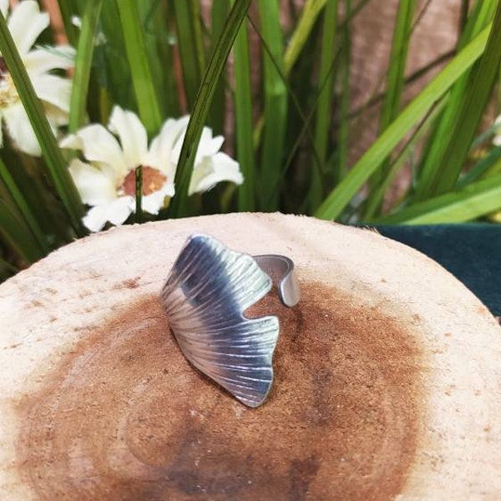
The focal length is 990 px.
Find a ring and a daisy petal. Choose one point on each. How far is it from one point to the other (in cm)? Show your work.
Ring: pixel (222, 316), depth ≈ 17.8 cm
Daisy petal: pixel (98, 147), depth ≈ 21.7 cm
Difference across the image ≈ 4.4 cm
Depth difference = 21.7 − 17.8 = 3.9 cm
Distance = √(difference across the image² + depth difference²) = √(4.4² + 3.9²) = 5.9 cm
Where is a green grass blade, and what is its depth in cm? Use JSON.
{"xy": [244, 120], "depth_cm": 23.7}
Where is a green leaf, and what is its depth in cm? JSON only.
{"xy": [401, 128], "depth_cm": 22.3}
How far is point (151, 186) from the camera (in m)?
0.22
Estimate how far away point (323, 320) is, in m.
0.19
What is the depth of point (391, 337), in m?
0.19
